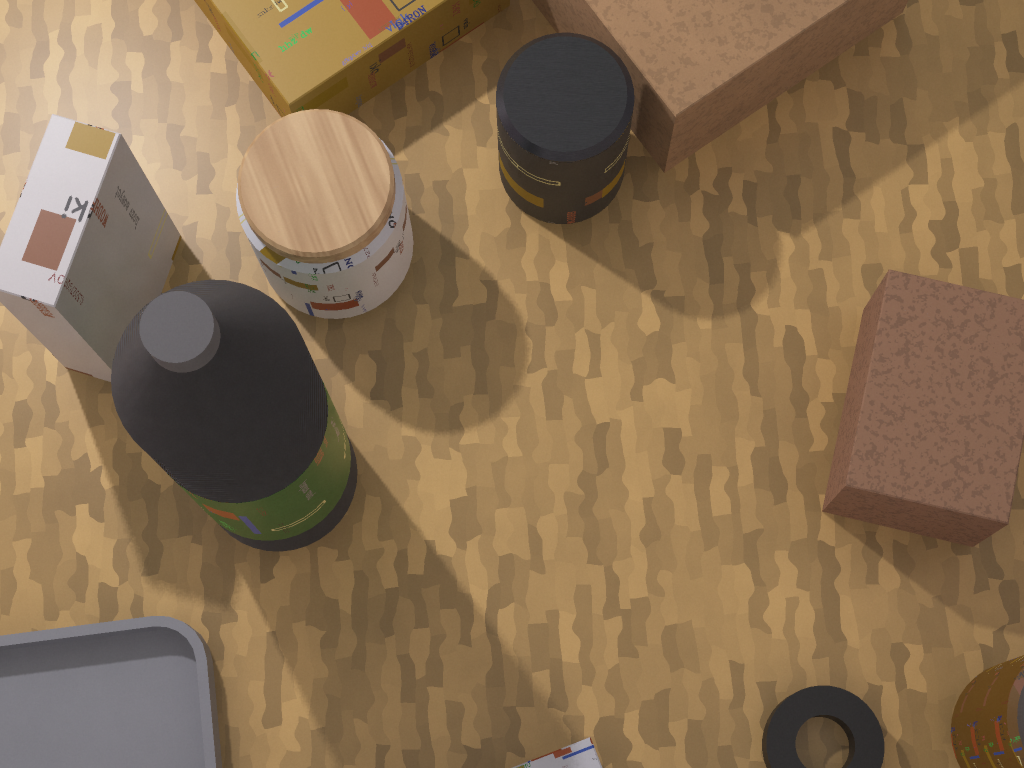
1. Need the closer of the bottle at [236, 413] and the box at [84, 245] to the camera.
the bottle
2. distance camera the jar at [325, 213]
95 centimetres
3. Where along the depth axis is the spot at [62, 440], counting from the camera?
104 centimetres
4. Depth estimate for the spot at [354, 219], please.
95 centimetres
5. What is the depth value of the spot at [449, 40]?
109 centimetres
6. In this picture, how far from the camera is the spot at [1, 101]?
109 centimetres
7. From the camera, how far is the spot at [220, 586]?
102 centimetres
